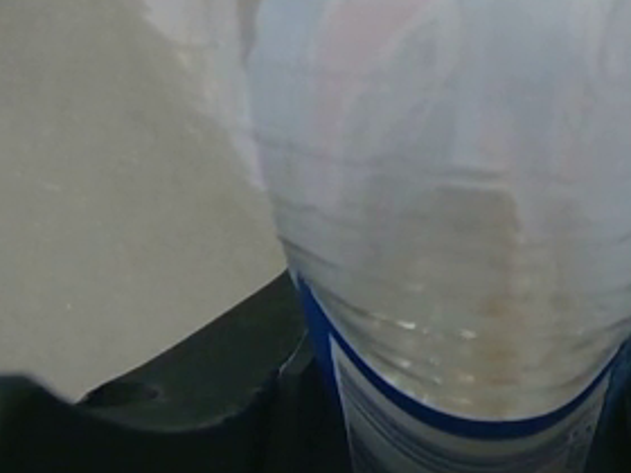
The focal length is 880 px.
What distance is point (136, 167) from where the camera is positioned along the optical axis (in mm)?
275

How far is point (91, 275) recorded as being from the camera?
0.979ft

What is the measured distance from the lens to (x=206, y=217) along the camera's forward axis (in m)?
0.269

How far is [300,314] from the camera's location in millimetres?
97

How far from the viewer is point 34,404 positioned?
4.1 cm

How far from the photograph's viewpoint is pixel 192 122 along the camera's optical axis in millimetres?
260

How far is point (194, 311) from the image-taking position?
0.930 ft

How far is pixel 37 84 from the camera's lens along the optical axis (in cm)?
28.2

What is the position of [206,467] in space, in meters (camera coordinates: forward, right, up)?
(0.058, -0.006, -0.014)

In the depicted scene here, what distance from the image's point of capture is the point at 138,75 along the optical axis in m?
0.263
